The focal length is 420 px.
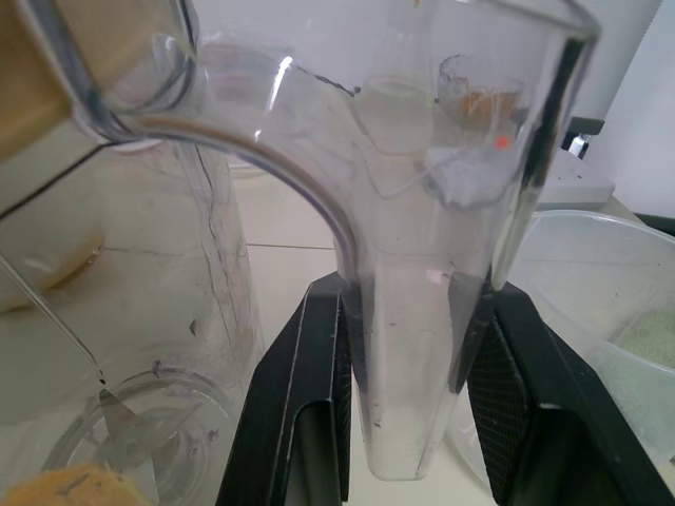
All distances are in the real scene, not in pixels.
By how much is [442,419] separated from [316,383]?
40 millimetres

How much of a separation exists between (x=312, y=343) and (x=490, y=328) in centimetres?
3.0

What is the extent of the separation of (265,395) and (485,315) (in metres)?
0.04

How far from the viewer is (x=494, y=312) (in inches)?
2.77

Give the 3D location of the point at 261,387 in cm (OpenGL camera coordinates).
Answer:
(-1.1, -1.9, -6.1)

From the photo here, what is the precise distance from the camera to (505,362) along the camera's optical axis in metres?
0.06

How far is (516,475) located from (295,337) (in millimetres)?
40

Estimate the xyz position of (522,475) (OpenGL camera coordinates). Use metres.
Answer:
(0.029, -0.033, -0.063)

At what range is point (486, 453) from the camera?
73mm

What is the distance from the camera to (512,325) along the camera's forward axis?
68 millimetres

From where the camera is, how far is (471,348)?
0.07m

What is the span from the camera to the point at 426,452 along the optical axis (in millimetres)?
99

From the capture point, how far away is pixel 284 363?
6.4cm

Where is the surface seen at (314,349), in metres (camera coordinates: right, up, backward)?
(-0.003, -0.015, -0.066)

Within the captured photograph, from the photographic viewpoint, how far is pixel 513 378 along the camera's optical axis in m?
0.06

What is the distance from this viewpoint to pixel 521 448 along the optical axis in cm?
6.1
